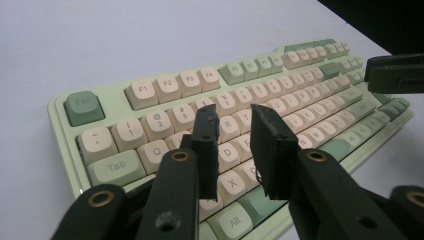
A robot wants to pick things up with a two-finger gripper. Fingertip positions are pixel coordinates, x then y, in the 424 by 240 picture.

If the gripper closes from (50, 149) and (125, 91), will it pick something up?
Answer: No

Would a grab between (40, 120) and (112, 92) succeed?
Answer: Yes

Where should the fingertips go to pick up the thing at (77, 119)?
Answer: [[45, 116], [117, 102]]

